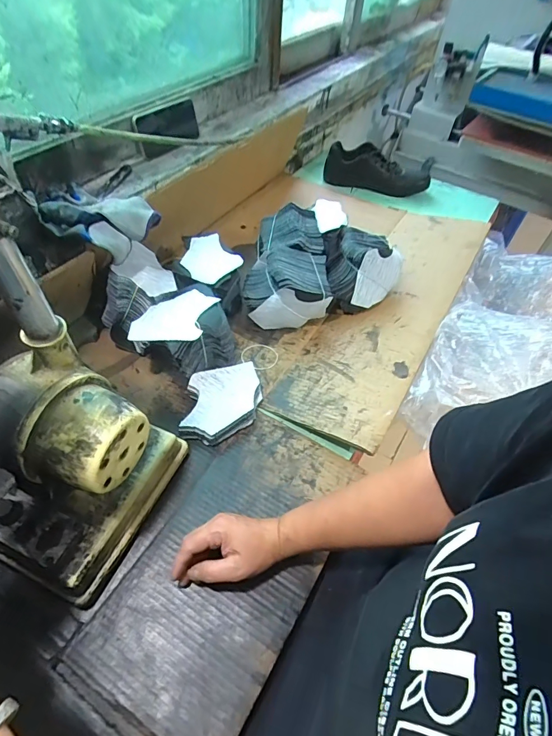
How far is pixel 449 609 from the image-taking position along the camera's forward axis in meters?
0.252

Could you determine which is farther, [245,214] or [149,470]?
[245,214]

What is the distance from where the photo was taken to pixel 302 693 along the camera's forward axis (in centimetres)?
42.4

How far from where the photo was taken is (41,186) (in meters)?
0.678

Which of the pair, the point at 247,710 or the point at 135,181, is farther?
the point at 135,181

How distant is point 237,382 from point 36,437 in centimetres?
30.3

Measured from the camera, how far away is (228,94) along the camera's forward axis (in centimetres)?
97.4

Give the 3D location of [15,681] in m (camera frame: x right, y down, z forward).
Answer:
(-0.265, 0.319, 0.410)

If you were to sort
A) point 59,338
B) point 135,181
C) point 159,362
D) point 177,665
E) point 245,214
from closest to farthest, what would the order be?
point 59,338, point 177,665, point 159,362, point 135,181, point 245,214

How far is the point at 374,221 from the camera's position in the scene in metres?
1.061

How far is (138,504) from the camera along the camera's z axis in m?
0.503

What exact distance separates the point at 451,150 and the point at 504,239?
79.7 centimetres

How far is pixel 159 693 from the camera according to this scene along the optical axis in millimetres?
416

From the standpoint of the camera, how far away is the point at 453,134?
128.6 centimetres

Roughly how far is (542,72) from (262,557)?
1.346 metres

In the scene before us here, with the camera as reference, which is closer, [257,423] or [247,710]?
[247,710]

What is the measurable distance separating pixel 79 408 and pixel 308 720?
38.6 centimetres

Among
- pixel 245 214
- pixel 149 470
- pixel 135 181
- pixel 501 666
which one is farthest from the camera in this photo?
pixel 245 214

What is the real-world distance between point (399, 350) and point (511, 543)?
18.32 inches

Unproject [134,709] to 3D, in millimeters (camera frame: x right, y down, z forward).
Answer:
(-142, 343, 405)

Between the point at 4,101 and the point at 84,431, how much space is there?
1.790ft

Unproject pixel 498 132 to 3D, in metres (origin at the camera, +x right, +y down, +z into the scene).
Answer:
(0.653, -0.690, 1.183)

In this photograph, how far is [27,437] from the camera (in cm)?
37.7
